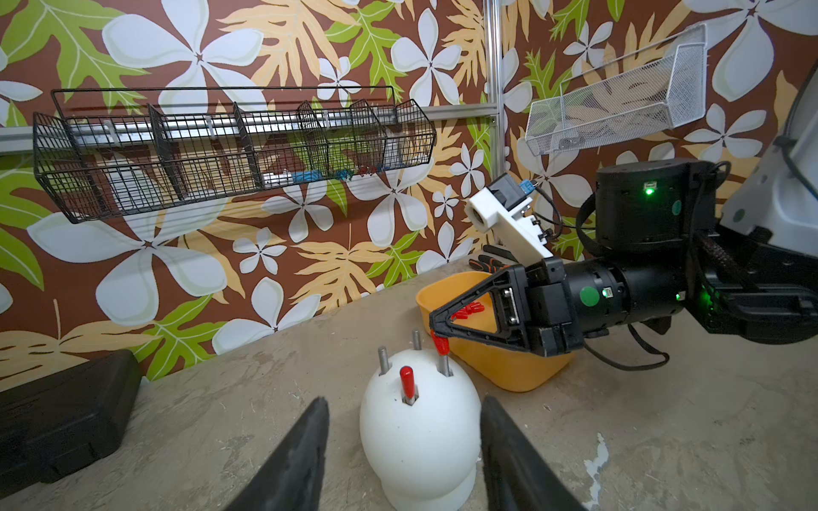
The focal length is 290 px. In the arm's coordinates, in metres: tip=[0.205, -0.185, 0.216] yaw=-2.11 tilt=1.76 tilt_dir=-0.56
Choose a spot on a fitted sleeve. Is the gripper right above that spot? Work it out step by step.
Fitted sleeve: at (408, 379)
Going straight down, the gripper lands: below the picture
Offset right in the picture ≈ -0.008 m
Offset up in the picture ≈ 0.117 m
Picture right, in the arm's axes = (cos(yaw), sin(yaw)) = (cos(-2.11), sin(-2.11)) = (-0.513, -0.858)
Picture up, in the arm's axes = (-sin(yaw), cos(yaw)) = (0.858, -0.513)
Move = offset right × picture right + offset up × picture up = -0.008 × (-0.513, -0.858) + 0.117 × (0.858, -0.513) = (0.104, -0.053) m
Target = tip + move = (0.205, -0.185) + (0.104, -0.053) = (0.309, -0.238) m
Length of the move = √(0.104² + (-0.053)²) = 0.117 m
Lined up (within 0.02 m)? 0.117 ≥ 0.02, so no
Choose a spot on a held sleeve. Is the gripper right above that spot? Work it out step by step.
Held sleeve: at (439, 344)
Going straight down, the gripper lands: below the picture
Offset right in the picture ≈ 0.020 m
Offset up in the picture ≈ 0.145 m
Picture right, in the arm's axes = (cos(yaw), sin(yaw)) = (cos(-2.11), sin(-2.11)) = (-0.513, -0.858)
Picture up, in the arm's axes = (-sin(yaw), cos(yaw)) = (0.858, -0.513)
Move = offset right × picture right + offset up × picture up = 0.020 × (-0.513, -0.858) + 0.145 × (0.858, -0.513) = (0.114, -0.092) m
Target = tip + move = (0.205, -0.185) + (0.114, -0.092) = (0.319, -0.277) m
Length of the move = √(0.114² + (-0.092)²) = 0.146 m
Lined up (within 0.02 m)? 0.146 ≥ 0.02, so no
